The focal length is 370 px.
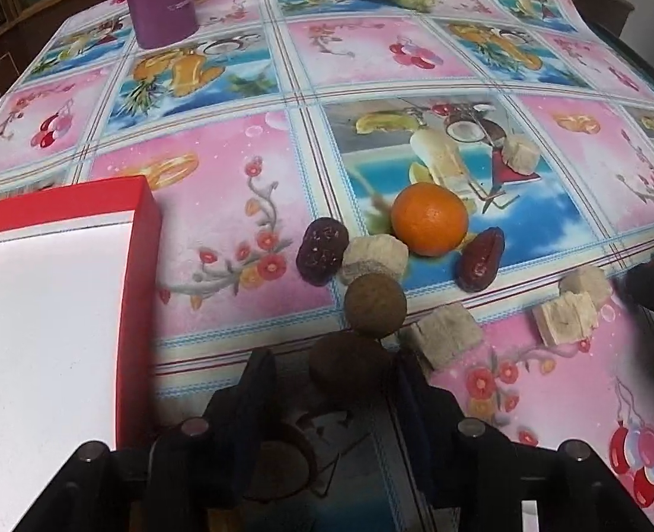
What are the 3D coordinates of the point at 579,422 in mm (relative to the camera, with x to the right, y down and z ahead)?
(101, 63, 111)

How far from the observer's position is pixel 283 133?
192 millimetres

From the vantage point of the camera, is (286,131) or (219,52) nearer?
(286,131)

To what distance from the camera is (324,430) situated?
0.379 feet

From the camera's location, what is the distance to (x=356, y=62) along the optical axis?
0.24 metres

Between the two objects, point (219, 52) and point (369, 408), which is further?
point (219, 52)

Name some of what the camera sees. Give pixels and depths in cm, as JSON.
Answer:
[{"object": "brown round fruit", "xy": [353, 367], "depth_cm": 11.2}, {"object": "red box", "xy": [148, 230], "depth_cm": 13.9}]

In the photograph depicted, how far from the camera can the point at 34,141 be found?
20.4 cm

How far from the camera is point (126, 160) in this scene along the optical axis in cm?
18.5

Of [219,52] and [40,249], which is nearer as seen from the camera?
[40,249]

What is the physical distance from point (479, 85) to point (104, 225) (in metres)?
0.26

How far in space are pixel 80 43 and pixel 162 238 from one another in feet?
1.15

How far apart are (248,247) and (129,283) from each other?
2.16 inches

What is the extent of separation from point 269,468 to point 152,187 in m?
0.14

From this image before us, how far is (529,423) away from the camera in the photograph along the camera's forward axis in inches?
4.46

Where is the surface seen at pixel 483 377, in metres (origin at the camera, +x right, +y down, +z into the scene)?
(0.058, 0.042, 0.124)

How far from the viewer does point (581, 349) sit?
0.13 m

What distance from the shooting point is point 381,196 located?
0.17m
